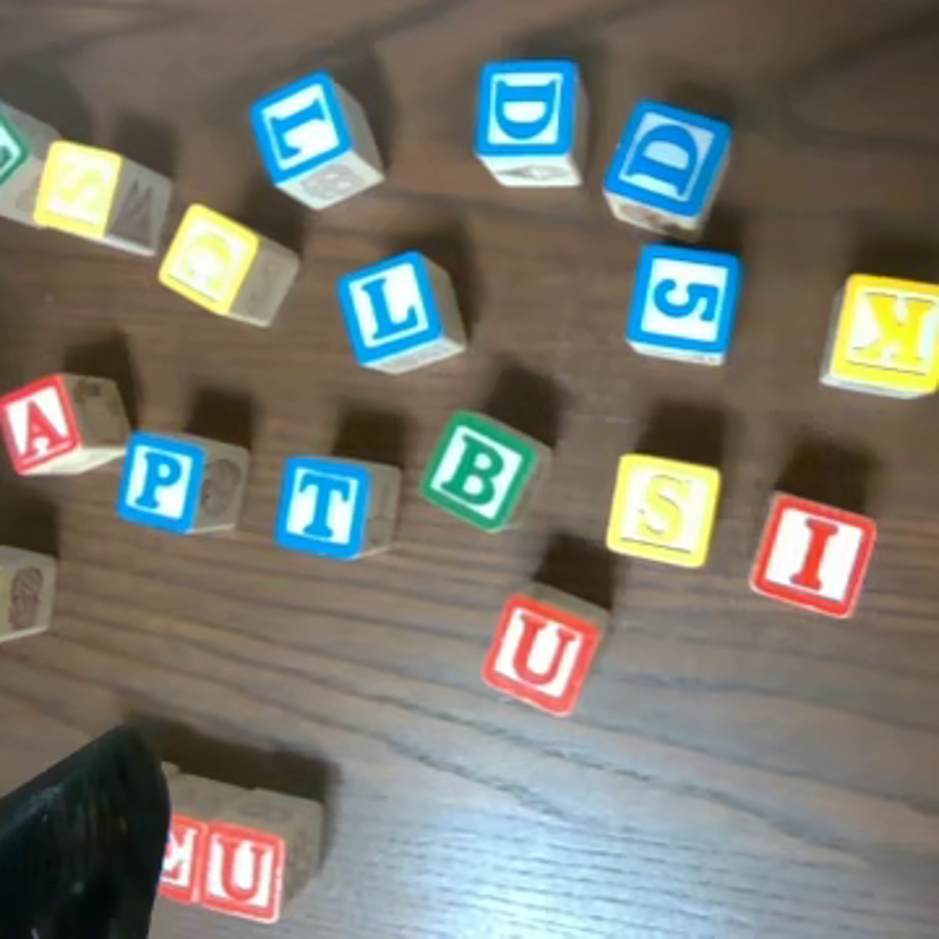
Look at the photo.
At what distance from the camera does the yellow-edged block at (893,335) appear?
0.241 m
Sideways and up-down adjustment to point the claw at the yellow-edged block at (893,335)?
0.100 m right and 0.005 m up
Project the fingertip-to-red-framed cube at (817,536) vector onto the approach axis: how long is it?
0.144 m
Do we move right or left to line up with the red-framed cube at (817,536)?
right
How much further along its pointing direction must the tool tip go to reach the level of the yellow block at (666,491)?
0.157 m
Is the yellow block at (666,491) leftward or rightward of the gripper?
right
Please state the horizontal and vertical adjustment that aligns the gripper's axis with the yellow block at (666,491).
0.037 m right and 0.042 m down
